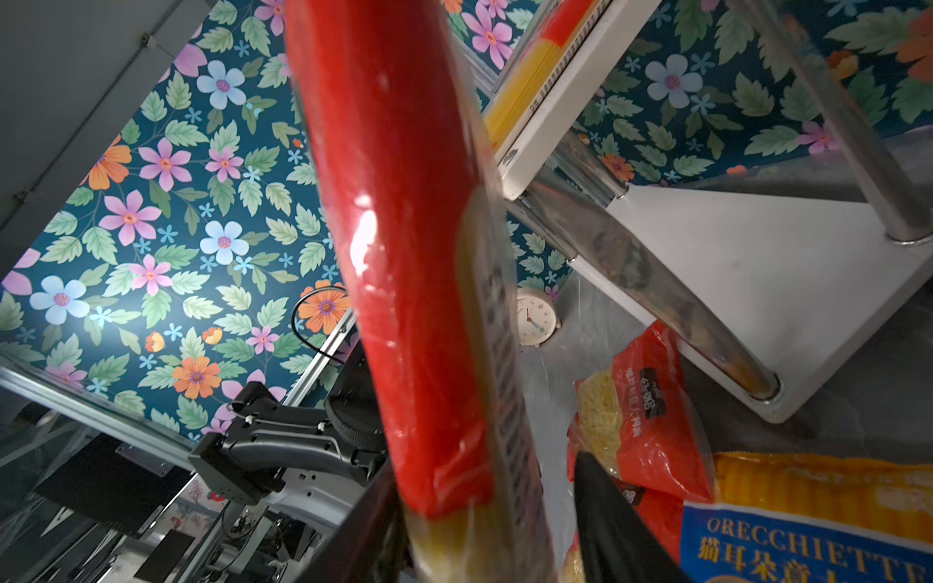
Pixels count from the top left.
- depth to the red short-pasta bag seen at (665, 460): 32.0 centimeters.
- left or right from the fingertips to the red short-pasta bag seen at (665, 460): Right.
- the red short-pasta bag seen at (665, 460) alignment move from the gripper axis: Right 17.6 centimeters / down 20.3 centimeters.
